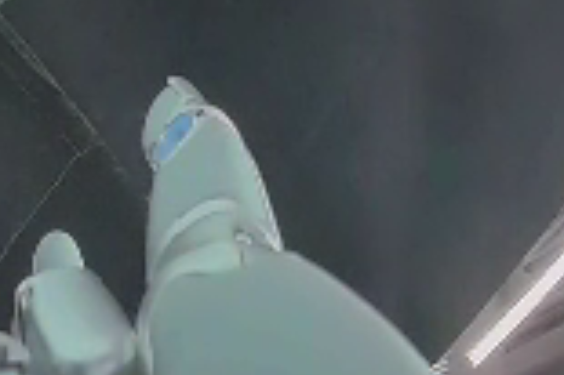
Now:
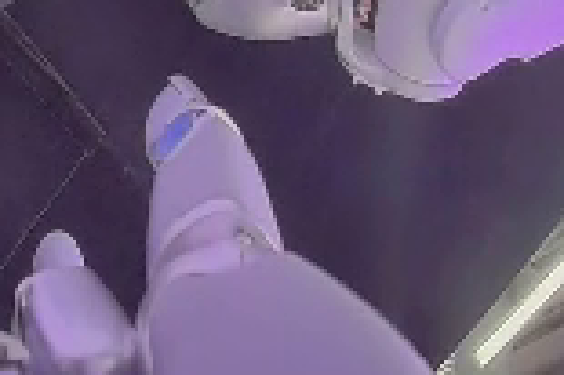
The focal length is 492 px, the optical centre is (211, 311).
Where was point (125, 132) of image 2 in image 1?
[119, 133]
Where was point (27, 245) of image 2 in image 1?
[21, 246]
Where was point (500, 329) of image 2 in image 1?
[492, 330]
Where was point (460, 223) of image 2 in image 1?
[452, 225]
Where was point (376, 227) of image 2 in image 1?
[368, 229]
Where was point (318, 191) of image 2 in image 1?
[310, 192]
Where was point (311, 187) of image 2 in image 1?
[303, 189]
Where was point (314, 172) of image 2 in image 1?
[307, 174]
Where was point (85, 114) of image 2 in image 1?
[78, 115]
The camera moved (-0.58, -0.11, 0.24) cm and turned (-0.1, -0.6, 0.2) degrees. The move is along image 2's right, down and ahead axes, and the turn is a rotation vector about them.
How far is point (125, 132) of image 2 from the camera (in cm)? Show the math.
Match in image 1: (119, 133)
Lens distortion: too large to triangulate
Depth by eye ~ 111.3 cm
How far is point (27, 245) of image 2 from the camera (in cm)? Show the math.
Match in image 1: (21, 246)
Lens distortion: too large to triangulate
Depth by eye ~ 89.1 cm
